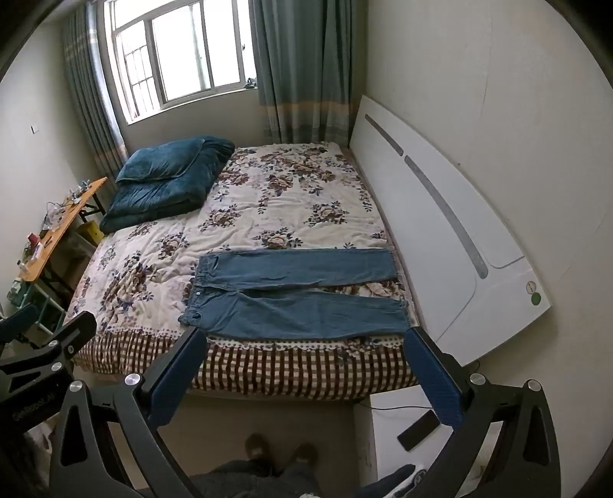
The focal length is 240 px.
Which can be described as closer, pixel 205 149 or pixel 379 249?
pixel 379 249

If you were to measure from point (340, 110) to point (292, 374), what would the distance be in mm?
1880

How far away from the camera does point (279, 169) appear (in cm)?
149.8

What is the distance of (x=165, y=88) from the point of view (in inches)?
60.42

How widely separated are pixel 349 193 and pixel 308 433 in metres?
1.302

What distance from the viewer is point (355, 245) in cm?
104.1

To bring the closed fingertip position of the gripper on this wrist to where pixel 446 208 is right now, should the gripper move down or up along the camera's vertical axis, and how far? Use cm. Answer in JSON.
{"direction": "up", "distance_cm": 22.1}

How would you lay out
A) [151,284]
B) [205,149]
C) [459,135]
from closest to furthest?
[459,135], [151,284], [205,149]

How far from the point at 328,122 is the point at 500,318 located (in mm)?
1893

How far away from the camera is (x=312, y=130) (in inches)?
71.68

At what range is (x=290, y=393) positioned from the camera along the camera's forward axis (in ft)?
2.184

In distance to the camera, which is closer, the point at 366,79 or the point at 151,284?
the point at 151,284

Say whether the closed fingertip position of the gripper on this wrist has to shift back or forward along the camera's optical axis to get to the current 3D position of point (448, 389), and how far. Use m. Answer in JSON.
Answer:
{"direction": "back", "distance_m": 0.057}

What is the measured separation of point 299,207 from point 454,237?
2.601ft

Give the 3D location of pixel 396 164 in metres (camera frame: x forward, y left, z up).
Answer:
(1.074, -0.477, 0.495)

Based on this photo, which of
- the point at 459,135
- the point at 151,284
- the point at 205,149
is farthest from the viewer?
the point at 205,149

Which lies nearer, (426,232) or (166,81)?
(426,232)

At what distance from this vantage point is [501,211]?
1.669 feet

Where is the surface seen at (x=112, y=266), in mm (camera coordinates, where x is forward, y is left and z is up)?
(1017, 1098, -37)

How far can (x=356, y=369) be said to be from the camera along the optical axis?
0.697 meters

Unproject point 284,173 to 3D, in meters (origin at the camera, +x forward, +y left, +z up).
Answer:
(1.465, 0.126, 0.569)

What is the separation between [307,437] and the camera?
89.7 centimetres

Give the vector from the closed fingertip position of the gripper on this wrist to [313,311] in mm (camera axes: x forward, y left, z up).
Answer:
(707, -33, -147)

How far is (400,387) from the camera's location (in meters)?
0.676

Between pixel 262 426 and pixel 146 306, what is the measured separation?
2.591 feet

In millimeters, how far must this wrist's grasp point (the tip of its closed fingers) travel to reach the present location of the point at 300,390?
655

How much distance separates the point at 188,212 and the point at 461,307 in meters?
1.420
